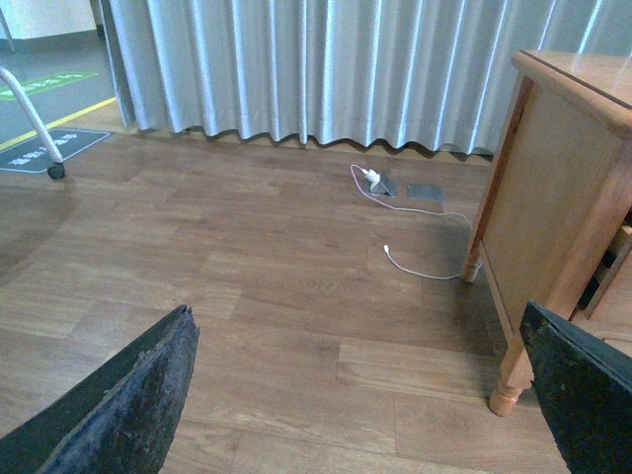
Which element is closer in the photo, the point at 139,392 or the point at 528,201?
the point at 139,392

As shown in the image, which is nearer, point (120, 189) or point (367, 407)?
point (367, 407)

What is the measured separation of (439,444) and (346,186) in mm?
967

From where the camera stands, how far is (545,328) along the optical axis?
89 millimetres

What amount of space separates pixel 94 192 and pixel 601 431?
148.9 cm

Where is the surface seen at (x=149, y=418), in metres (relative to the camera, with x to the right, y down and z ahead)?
(-0.033, 0.035, 0.077)

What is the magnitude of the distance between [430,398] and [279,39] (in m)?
1.375

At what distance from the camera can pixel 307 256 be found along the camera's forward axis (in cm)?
107.1

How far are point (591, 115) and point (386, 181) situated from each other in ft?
3.467

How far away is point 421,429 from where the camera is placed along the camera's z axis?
658 millimetres

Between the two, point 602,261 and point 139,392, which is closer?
point 139,392

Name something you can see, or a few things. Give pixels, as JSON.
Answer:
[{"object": "white cable", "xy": [418, 274]}]

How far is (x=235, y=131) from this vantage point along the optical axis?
181.0cm

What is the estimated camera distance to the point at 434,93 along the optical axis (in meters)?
1.573

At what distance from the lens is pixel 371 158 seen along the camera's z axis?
1661mm

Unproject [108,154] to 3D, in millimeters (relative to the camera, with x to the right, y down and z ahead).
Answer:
(-837, -355, 1575)

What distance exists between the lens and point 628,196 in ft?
1.374

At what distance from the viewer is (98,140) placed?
5.575ft
